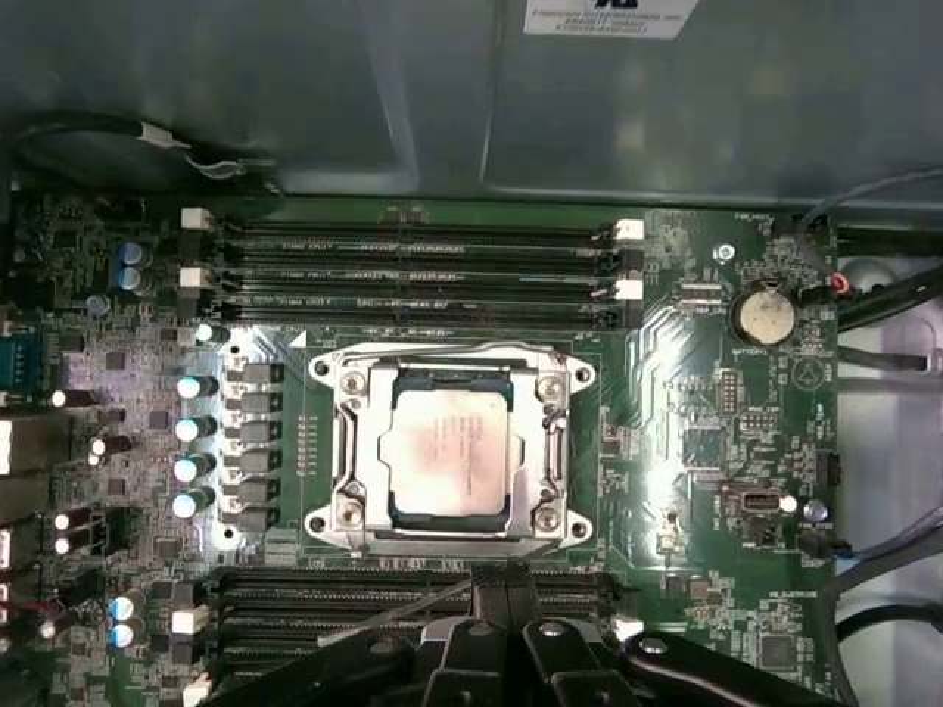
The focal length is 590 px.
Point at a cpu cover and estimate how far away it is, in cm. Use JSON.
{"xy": [548, 444], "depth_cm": 20.6}
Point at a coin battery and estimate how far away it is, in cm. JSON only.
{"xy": [765, 312], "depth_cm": 21.0}
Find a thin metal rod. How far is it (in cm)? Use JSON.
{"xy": [391, 613], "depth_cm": 20.4}
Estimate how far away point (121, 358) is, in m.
0.208
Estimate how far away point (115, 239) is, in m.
0.210
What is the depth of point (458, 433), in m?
0.203
